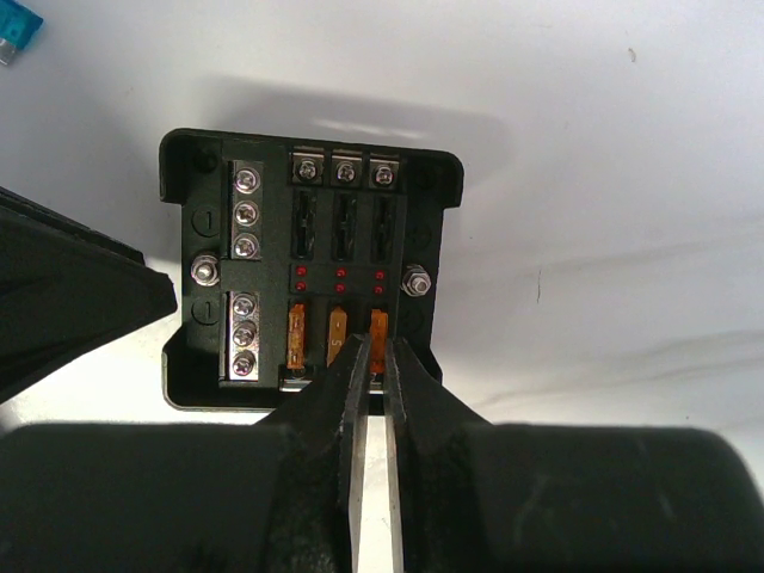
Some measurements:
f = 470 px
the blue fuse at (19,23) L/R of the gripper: Left
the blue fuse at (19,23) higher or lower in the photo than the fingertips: Higher
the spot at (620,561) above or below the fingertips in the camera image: Below
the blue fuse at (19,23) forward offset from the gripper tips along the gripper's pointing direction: 7.7 cm
